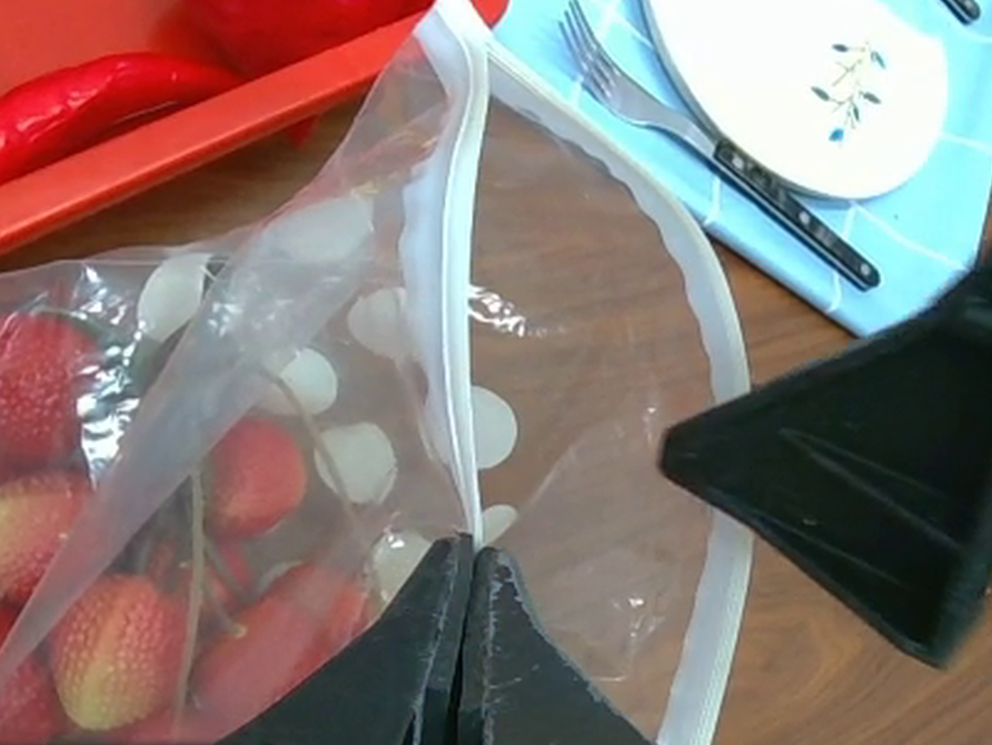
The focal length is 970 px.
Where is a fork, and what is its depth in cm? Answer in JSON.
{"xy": [602, 75], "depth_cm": 44.0}
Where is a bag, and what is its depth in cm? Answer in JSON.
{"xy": [21, 540], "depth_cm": 25.9}
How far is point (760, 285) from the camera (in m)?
0.472
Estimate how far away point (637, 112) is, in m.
0.446
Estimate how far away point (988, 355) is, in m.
0.168
